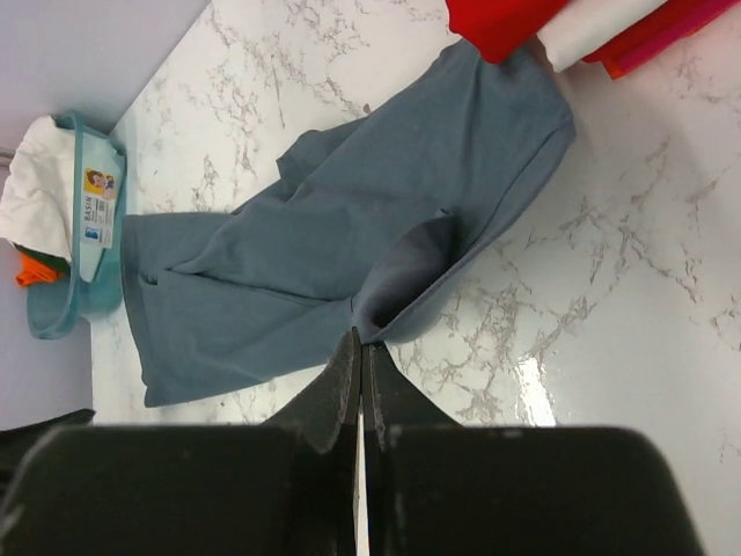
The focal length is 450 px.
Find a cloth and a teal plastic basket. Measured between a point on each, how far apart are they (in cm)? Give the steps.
Cloth: at (384, 203), depth ≈ 34.5 cm
Teal plastic basket: at (48, 313), depth ≈ 78.6 cm
Difference across the image ≈ 58.7 cm
Depth difference = 78.6 - 34.5 = 44.1 cm
Straight-line distance = √(difference across the image² + depth difference²) = √(58.7² + 44.1²) = 73.4 cm
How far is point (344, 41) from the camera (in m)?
0.436
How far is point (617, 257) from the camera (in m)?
0.265
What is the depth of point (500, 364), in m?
0.307
